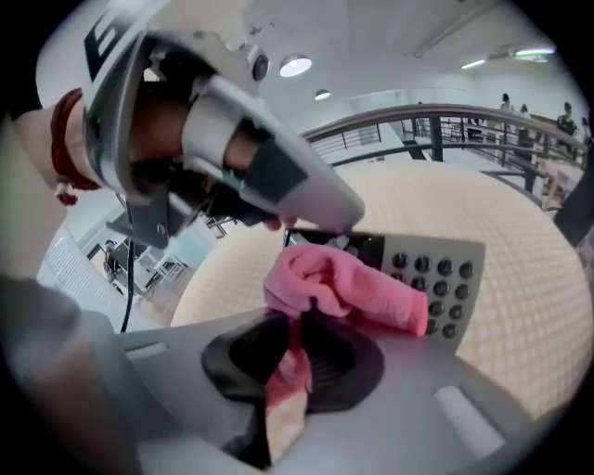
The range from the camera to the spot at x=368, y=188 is 40.6 centimeters.
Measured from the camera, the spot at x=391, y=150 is 67.1 centimeters away.
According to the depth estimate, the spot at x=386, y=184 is 38.4 centimeters from the camera.
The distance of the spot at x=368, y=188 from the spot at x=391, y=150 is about 56.7 centimeters.
